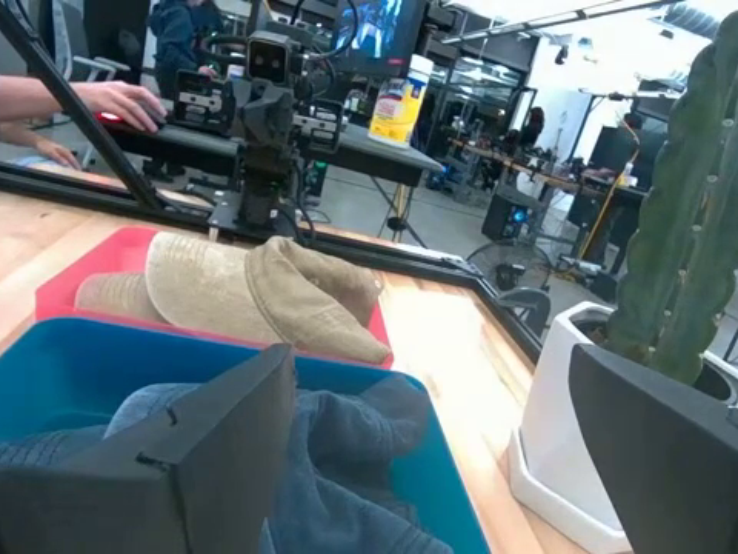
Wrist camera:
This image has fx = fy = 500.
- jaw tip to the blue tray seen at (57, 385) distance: 31.5cm
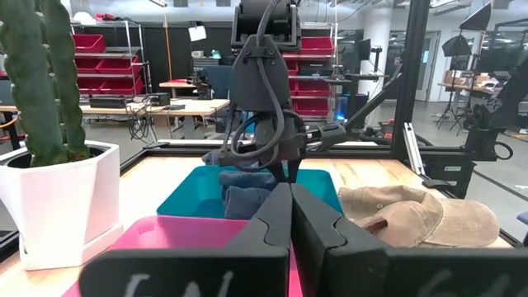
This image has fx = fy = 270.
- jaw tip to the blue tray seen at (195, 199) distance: 40.4cm
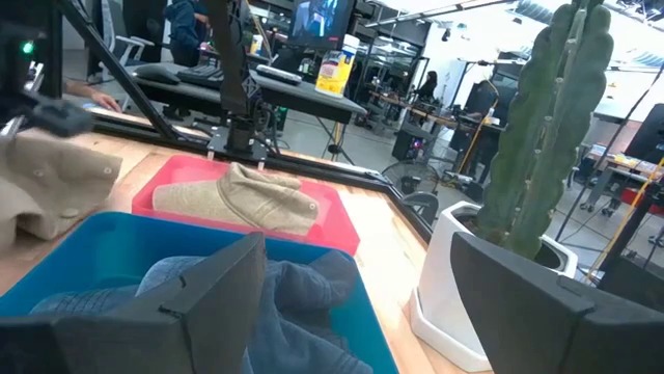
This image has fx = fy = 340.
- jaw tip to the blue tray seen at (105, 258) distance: 31.4cm
